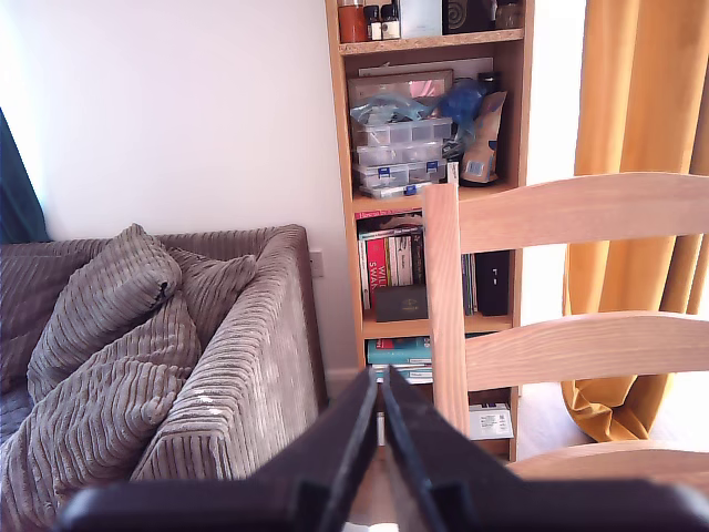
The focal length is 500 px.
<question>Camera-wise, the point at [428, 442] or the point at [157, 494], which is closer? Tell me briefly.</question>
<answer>Looks like the point at [157, 494].</answer>
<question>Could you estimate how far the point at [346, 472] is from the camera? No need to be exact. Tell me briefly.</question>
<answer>It's 3 in away.</answer>
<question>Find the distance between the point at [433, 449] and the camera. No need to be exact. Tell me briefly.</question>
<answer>It's 3 in away.</answer>
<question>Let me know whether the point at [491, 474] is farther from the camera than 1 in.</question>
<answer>yes</answer>
